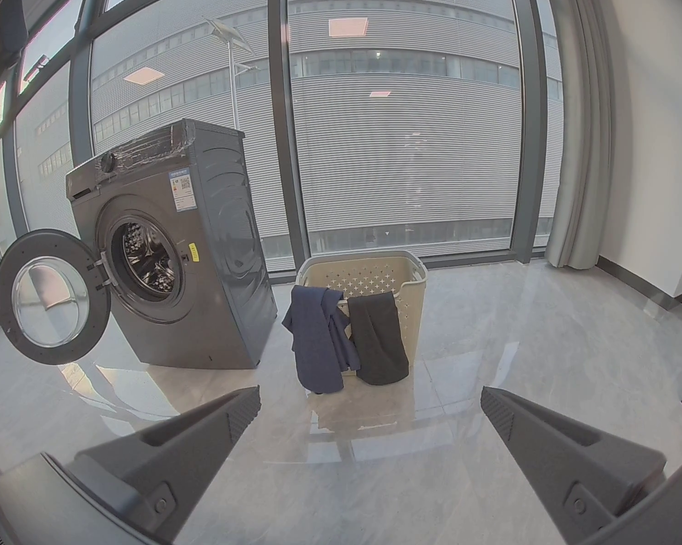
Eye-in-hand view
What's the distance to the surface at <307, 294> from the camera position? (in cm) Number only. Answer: 61.4
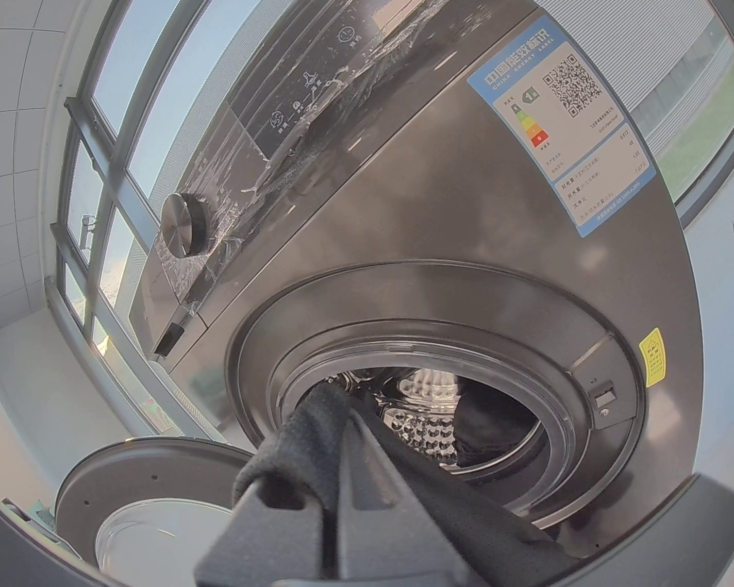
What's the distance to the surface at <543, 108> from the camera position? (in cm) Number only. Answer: 11.2
